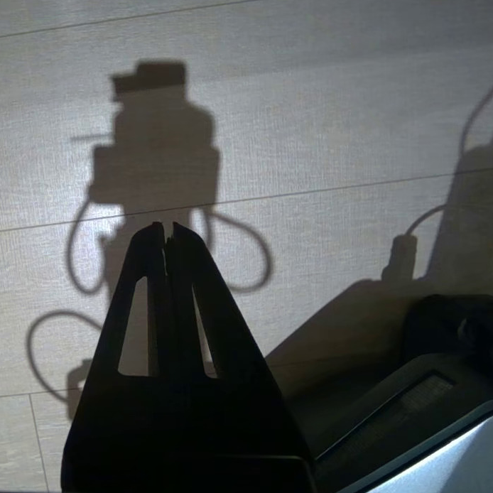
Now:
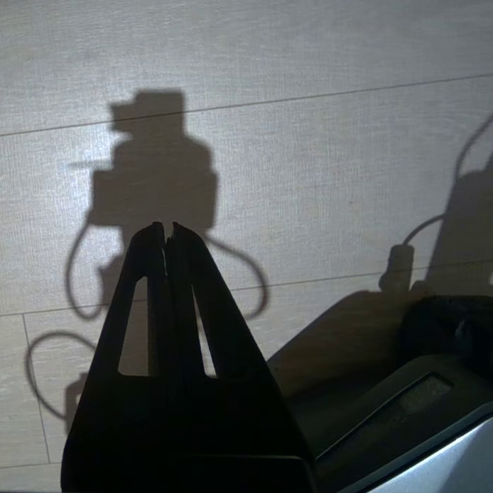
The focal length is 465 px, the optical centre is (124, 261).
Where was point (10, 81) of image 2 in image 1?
[15, 180]
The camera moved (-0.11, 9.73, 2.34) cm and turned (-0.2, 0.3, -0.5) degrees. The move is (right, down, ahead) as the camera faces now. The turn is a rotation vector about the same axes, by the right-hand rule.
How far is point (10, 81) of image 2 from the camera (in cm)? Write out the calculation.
In image 1: (15, 180)
Lens distortion: small
Corrected for the turn = (15, 180) rotated by (0.2, -0.3, 0.5) degrees = (13, 177)
Disparity in y = 177 - 81 = 96 px
Pixels from centre = 177 - 261 = -84 px
Depth = (focal length * move down - pixels from centre * move ahead) / disparity = (465 * 9.73 - (-84) * 2.34) / 96 = (4524.45 - (-196.56)) / 96 = 4721.01 / 96 = 49.2 cm
